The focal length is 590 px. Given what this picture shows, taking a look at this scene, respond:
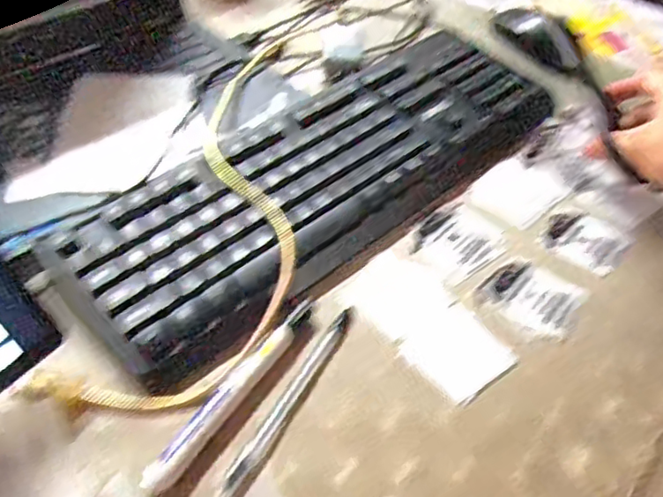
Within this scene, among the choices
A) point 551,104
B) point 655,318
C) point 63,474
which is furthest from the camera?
point 551,104

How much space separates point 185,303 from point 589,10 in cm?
88.0

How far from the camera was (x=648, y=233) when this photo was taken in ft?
1.50

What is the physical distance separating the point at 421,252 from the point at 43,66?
1.226ft

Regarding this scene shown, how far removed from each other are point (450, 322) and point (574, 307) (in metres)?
0.09

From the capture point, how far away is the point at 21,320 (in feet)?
1.00

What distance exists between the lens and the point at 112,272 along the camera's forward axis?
0.36m

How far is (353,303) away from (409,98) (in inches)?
8.21

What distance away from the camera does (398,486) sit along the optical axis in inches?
12.26

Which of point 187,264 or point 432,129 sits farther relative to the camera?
point 432,129

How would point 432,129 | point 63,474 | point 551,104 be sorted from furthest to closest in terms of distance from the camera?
point 551,104 > point 432,129 > point 63,474

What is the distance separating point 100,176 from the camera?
44.6 centimetres

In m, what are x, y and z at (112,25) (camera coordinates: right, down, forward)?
(-0.216, -0.220, 0.573)

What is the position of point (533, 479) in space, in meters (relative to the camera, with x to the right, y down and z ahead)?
(0.108, 0.124, 0.322)

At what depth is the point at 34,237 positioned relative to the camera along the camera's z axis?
38.3cm

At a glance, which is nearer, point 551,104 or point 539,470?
point 539,470

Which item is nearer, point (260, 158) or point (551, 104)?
point (260, 158)

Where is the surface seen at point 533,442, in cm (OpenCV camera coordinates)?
(11.3, 10.9, 33.6)

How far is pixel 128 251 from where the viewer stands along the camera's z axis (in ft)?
1.23

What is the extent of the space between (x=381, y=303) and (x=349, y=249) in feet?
0.14

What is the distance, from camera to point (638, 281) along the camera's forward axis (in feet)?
1.41

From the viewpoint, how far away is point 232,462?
1.037 ft

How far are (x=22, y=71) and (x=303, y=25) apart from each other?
0.28 metres
